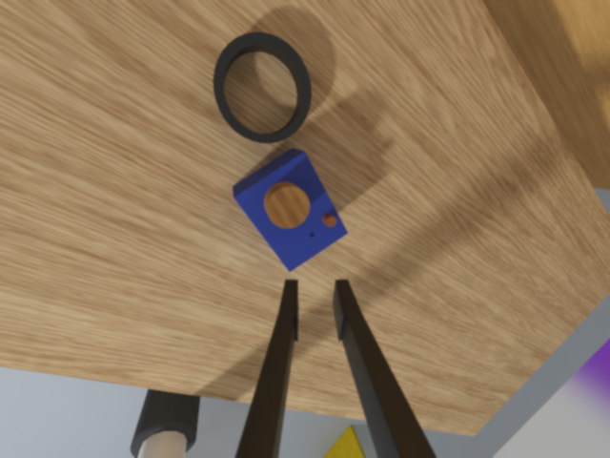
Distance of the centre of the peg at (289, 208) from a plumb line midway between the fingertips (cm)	1.6
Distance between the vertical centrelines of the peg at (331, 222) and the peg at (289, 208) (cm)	5.3
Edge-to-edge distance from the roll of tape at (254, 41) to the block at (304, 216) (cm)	1.5
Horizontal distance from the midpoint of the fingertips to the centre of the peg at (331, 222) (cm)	6.7
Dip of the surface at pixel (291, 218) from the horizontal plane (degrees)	0
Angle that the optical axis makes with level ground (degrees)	63
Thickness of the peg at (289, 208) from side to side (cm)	4.1
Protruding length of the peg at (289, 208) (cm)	2.2
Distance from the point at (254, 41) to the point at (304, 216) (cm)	16.3
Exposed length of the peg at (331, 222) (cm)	1.2
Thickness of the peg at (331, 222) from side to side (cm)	1.2
